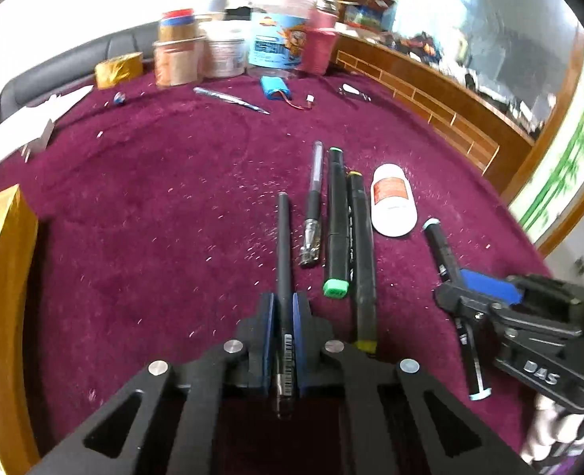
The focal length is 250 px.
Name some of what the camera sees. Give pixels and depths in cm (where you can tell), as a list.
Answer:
- printed tub (283, 38): 29.8 cm
- yellow box (0, 293)
- wooden cabinet (434, 94): 70.0 cm
- thin black pen (283, 245): 15.1 cm
- silver-tipped pen (314, 205): 17.2 cm
- blue battery pack (277, 88): 29.4 cm

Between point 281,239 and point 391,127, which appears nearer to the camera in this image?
point 281,239

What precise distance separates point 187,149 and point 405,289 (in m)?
0.217

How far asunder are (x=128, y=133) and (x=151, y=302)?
207 millimetres

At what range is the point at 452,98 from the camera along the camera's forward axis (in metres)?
0.644

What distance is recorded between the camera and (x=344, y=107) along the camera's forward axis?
329 mm

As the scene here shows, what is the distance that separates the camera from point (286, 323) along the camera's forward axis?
4.34 inches

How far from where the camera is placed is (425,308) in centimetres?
14.5

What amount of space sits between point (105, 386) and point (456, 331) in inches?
8.70

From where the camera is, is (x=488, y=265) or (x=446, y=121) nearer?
(x=488, y=265)

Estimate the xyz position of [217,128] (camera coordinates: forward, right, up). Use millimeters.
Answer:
(235, -79, 117)

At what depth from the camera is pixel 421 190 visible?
0.760 feet

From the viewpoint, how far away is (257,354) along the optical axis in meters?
0.077

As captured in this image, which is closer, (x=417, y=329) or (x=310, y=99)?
(x=417, y=329)

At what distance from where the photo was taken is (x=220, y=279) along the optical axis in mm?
136

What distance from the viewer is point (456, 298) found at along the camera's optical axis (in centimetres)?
13.1

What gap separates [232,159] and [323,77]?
0.300 metres

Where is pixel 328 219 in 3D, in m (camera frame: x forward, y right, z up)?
(0.166, 0.025, 0.012)
